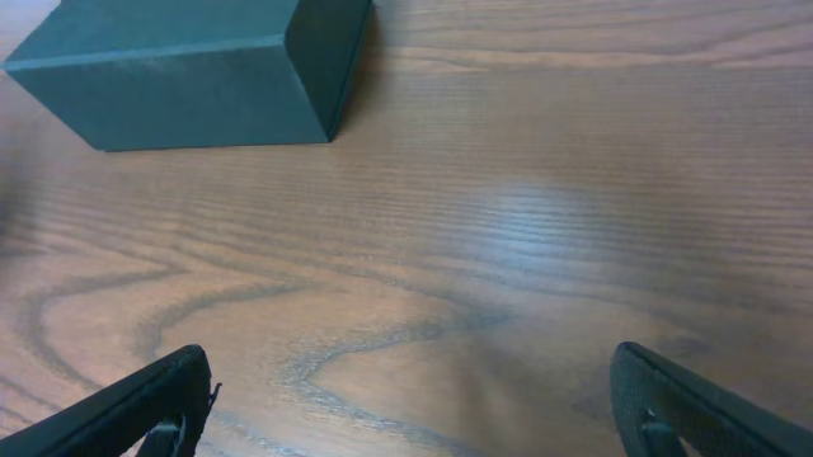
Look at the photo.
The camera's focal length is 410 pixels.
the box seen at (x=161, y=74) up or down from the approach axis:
Up.
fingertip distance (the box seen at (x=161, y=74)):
24.3 centimetres.
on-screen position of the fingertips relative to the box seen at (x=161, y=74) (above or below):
Below.
